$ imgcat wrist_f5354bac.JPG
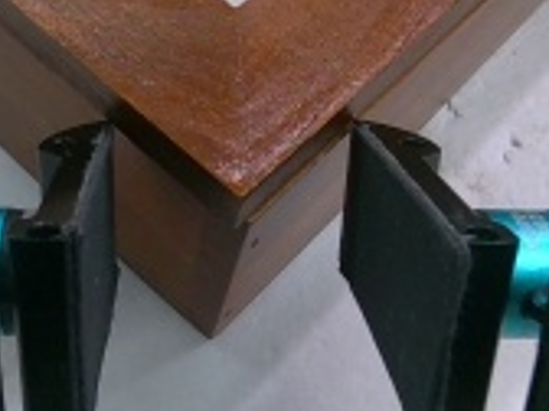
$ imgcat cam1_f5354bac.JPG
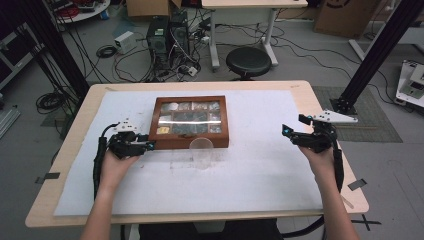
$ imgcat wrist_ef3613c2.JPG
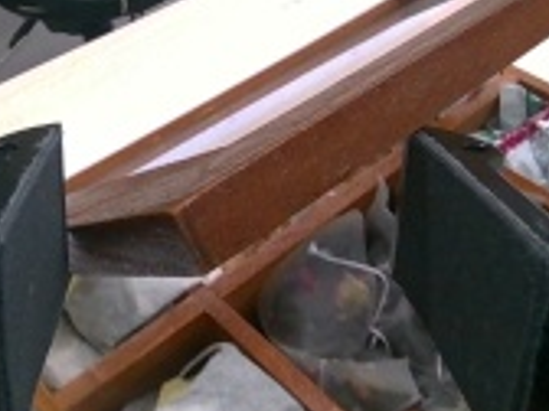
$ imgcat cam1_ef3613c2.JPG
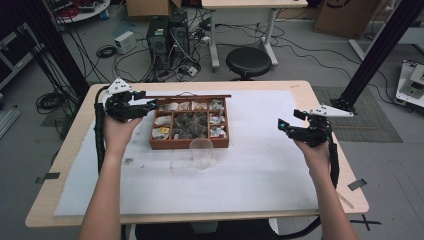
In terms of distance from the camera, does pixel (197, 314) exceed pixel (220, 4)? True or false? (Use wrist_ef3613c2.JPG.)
false
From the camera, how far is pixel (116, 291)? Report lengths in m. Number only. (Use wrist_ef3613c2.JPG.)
0.241
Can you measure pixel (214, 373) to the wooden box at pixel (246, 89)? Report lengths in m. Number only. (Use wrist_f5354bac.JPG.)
0.060
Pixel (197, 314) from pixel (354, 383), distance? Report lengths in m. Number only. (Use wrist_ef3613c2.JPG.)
0.053
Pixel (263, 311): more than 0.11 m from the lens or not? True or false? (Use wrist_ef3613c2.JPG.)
true
